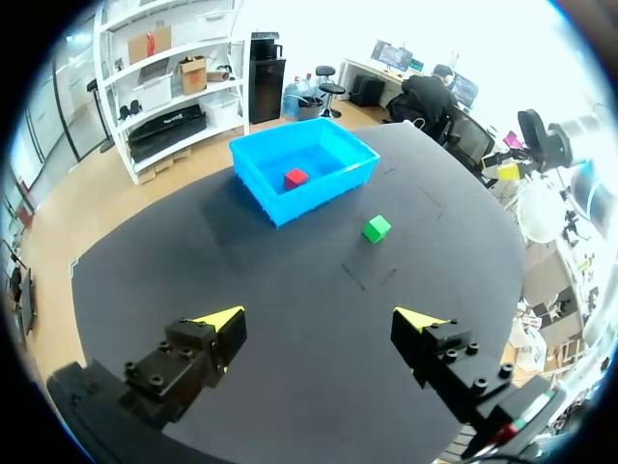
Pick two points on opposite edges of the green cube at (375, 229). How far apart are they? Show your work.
Real size ~ 4.4 cm
Edge pixels: (366, 239), (385, 220)
Size in the image = sqrt((385 - 366)**2 + (239 - 220)**2) = 27 px
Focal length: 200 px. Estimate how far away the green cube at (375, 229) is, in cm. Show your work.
Depth = focal length * real size / size in the image = 200 * 4.4 / 27 = 32.6 cm
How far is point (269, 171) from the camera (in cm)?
36.9
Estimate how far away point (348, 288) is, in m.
0.28
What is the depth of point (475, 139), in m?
1.72
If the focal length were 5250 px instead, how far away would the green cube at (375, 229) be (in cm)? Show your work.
Depth = focal length * real size / size in the image = 5250 * 4.4 / 27 = 855.6 cm
